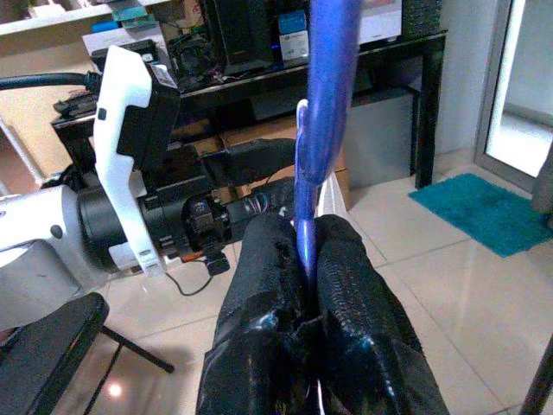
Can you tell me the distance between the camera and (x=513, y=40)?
4.272ft

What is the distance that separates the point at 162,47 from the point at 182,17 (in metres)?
0.130

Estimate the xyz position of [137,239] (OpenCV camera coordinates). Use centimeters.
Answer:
(-7.4, 1.9, 18.5)

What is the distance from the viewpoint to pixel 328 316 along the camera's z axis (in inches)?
2.48

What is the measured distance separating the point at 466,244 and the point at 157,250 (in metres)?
1.226

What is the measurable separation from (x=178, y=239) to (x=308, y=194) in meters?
0.135

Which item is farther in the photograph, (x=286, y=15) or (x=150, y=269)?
(x=286, y=15)

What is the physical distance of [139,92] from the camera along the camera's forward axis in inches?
5.53

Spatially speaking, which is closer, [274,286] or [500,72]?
[274,286]

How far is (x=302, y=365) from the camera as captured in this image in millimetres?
61

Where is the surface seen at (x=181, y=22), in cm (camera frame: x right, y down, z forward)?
(-35.2, -66.2, 126.9)

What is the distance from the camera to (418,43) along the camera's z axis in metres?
1.202

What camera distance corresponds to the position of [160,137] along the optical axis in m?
0.161

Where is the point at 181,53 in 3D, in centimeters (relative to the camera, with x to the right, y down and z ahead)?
(-35.3, -54.9, 127.3)

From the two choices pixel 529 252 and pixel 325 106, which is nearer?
pixel 325 106

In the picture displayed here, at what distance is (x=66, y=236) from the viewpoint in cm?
17.6

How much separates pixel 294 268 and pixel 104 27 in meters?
1.470

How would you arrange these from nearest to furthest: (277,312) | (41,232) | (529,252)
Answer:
(277,312) → (41,232) → (529,252)

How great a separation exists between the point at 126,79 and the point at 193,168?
2.60 inches

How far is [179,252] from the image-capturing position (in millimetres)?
198

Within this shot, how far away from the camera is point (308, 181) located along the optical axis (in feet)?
0.230

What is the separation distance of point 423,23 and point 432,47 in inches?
3.33

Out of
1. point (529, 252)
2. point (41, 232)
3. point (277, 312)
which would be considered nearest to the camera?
point (277, 312)
